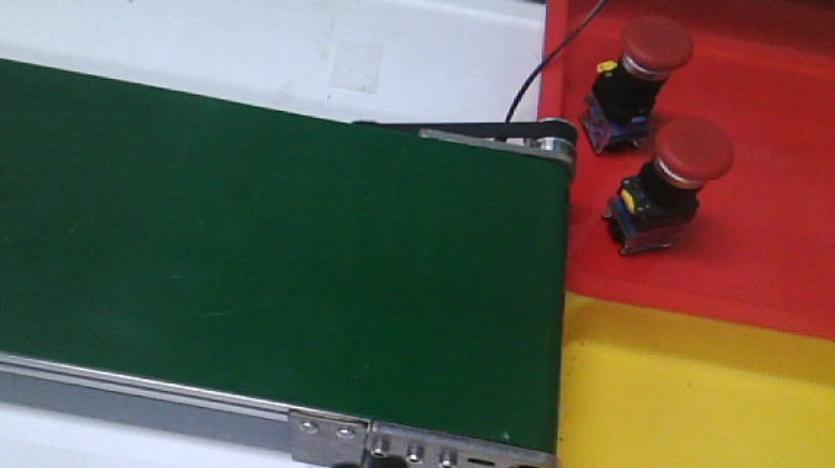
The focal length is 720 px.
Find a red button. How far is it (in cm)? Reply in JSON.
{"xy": [657, 43], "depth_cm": 38.7}
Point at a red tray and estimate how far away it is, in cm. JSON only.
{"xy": [752, 261], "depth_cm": 41.8}
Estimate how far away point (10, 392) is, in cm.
35.7
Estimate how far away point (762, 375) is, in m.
0.385
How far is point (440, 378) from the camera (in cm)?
30.0
